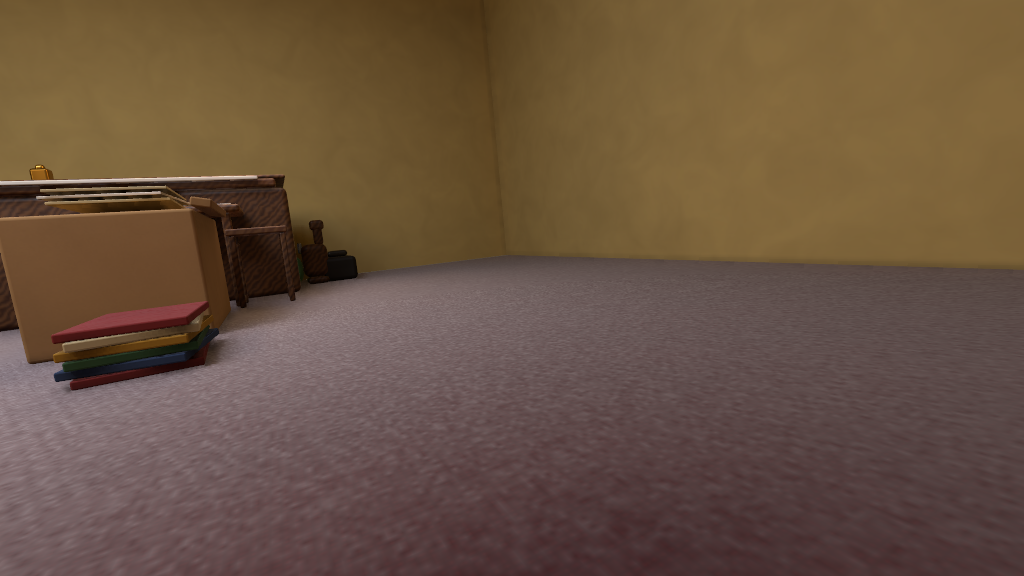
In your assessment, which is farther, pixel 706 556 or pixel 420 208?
pixel 420 208

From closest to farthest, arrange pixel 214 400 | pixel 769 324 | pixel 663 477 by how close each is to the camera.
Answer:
1. pixel 663 477
2. pixel 214 400
3. pixel 769 324

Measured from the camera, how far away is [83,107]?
3.708m

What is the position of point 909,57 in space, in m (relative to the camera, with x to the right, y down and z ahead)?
(1.787, -1.036, 1.993)

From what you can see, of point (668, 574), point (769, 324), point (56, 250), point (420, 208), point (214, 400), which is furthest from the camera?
point (420, 208)

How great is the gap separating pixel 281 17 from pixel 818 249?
4.997m

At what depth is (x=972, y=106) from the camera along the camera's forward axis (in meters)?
1.841

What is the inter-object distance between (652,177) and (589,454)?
3089mm

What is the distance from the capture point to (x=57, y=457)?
0.836 metres

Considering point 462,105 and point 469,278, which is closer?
point 469,278

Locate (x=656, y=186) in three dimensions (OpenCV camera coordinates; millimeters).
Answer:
(1101, -773, 3377)

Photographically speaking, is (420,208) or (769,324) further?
(420,208)

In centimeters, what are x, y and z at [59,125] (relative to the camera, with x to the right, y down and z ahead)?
(-372.4, -133.7, 364.8)

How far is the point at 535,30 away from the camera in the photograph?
175.48 inches

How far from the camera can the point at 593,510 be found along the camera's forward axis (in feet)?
1.789

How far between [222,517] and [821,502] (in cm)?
76.3

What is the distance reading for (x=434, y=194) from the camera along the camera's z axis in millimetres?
5194

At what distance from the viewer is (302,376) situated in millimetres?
1212

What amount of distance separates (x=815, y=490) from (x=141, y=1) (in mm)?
5566

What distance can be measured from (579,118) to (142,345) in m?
3.653

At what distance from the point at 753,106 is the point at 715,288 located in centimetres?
137.4

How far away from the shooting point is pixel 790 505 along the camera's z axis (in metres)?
0.522

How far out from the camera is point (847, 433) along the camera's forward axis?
0.670 meters
